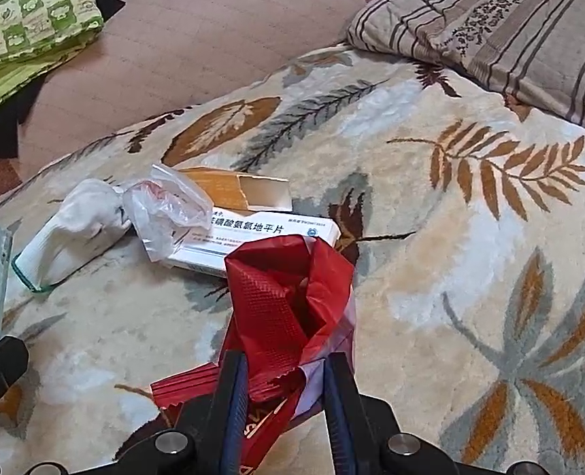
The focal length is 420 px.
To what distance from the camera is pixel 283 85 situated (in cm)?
51.8

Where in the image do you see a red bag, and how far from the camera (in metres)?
[289,295], 0.108 metres

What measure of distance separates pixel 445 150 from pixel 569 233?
0.124 metres

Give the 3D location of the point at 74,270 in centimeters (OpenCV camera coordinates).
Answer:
(-17.2, 2.5, 29.8)

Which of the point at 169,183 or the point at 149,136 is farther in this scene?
the point at 149,136

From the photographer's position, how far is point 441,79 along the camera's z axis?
0.404 m

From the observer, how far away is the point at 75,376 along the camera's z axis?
0.222 meters

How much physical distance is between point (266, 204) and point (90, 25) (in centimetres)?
40.6

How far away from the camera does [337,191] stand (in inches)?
11.99

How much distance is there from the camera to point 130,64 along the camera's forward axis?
1.726 ft

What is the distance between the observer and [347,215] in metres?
0.285

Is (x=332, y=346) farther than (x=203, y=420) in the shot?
Yes

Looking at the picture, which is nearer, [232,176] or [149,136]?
[232,176]

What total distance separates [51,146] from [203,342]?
472mm

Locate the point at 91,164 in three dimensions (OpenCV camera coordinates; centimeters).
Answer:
(-24.5, -9.2, 46.4)

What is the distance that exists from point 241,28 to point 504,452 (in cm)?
59.4

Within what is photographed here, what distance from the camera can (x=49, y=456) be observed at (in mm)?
176

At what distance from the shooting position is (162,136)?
467 mm

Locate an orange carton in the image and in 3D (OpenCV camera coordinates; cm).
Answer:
[241, 190], at (-3.2, -3.0, 26.5)

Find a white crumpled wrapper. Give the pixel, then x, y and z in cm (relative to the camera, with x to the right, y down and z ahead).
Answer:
(78,227), at (-15.1, -0.8, 26.8)
